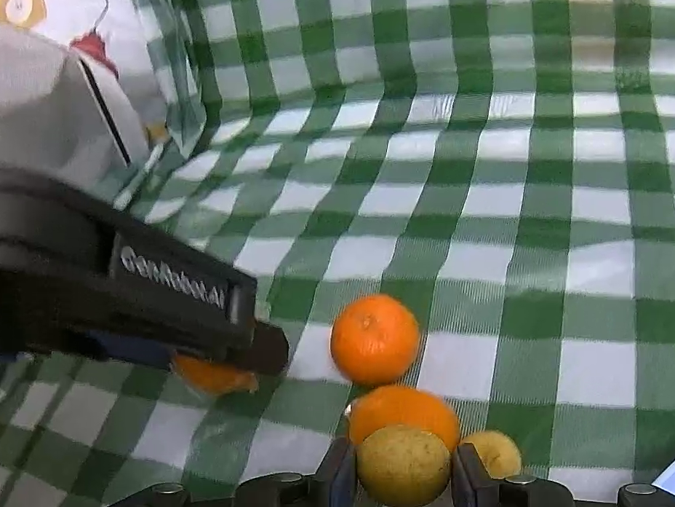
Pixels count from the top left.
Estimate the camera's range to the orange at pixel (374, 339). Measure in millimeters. 227
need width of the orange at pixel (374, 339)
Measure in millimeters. 38
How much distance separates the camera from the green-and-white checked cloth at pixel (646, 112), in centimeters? 33
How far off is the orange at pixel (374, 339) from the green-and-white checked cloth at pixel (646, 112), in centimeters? 26
